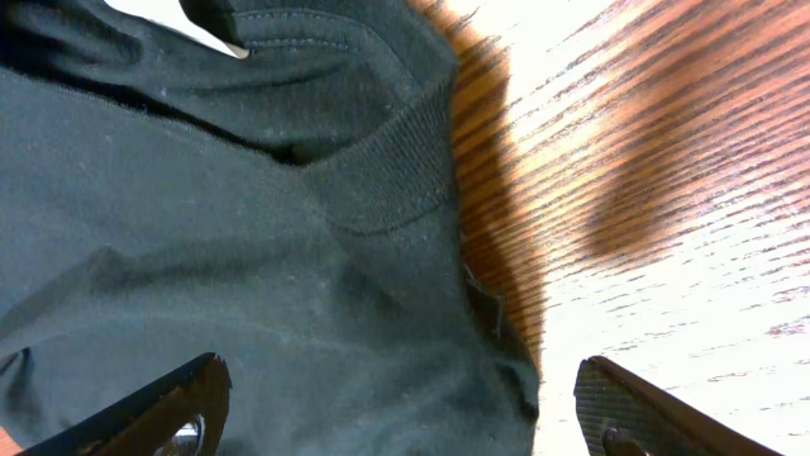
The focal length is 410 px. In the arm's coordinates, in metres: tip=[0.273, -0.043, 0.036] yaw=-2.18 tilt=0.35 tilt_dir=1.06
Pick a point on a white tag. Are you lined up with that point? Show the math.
White tag: pixel (175, 19)
Going straight down, the gripper lands at: (442, 291)
Offset right in the picture ≈ -0.082 m
Offset up in the picture ≈ 0.074 m
Picture right, in the arm's axes = (cos(yaw), sin(yaw)) = (cos(-2.18), sin(-2.18)) = (-0.572, -0.820)
Picture up, in the arm's axes = (-sin(yaw), cos(yaw)) = (0.820, -0.572)
Move = offset right * picture right + offset up * picture up = -0.082 * (-0.572, -0.820) + 0.074 * (0.820, -0.572) = (0.108, 0.025) m
Target = tip + move = (0.273, -0.043) + (0.108, 0.025) = (0.381, -0.018) m
Length of the move = sqrt(0.108^2 + 0.025^2) = 0.111 m
Lined up (within 0.02 m)? 0.111 >= 0.02, so no
